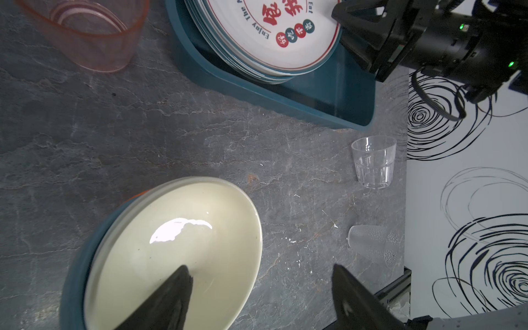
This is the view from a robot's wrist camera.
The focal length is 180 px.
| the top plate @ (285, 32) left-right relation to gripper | right |
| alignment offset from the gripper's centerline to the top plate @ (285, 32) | 3 centimeters right and 13 centimeters up |
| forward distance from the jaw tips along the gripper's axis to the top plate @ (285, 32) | 21 centimeters |
